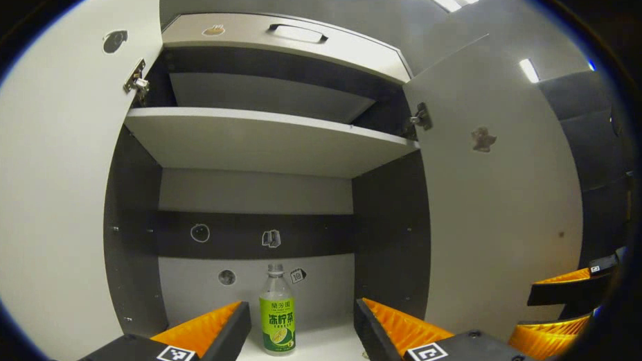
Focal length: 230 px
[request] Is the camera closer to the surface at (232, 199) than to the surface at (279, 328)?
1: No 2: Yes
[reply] 1
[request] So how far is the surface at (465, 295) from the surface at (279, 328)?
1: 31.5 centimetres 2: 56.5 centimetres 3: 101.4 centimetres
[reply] 1
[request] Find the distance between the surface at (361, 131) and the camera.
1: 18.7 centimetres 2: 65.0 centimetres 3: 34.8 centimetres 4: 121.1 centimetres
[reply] 3
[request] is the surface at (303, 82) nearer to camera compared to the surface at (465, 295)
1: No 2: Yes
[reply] 1
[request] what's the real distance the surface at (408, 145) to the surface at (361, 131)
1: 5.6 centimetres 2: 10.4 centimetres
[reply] 2
